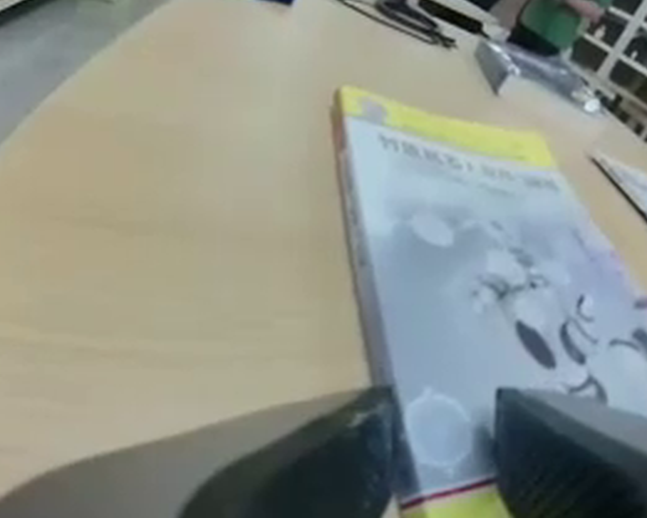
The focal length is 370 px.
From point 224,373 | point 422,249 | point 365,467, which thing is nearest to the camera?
point 365,467

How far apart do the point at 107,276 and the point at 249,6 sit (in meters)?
0.382

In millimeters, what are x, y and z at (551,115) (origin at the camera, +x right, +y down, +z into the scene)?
(314, -202, 434)

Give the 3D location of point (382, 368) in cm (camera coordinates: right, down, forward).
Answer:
(2.0, 4.0, 13.3)

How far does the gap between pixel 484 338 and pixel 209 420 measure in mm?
104

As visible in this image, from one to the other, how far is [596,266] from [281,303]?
181 millimetres

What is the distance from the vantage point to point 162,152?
0.193 m

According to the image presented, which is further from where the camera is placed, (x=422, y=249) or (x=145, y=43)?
(x=145, y=43)

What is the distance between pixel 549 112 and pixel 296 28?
1.173 ft

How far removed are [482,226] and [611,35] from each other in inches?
190.77

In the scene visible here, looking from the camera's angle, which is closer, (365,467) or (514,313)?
(365,467)

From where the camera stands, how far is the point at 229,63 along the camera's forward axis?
0.911ft

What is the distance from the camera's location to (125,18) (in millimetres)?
1979

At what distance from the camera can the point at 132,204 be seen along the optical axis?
166 mm

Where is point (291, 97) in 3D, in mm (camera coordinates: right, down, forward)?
(-28, -117, 267)

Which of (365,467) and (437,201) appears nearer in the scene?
(365,467)

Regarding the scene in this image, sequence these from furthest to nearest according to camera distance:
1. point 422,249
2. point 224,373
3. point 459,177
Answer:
1. point 459,177
2. point 422,249
3. point 224,373

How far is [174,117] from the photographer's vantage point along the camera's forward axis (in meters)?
0.214

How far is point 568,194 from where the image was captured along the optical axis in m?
0.231

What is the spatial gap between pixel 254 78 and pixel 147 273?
0.188 m

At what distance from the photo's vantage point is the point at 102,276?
0.142m

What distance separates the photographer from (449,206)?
7.45 inches

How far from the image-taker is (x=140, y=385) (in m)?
0.121
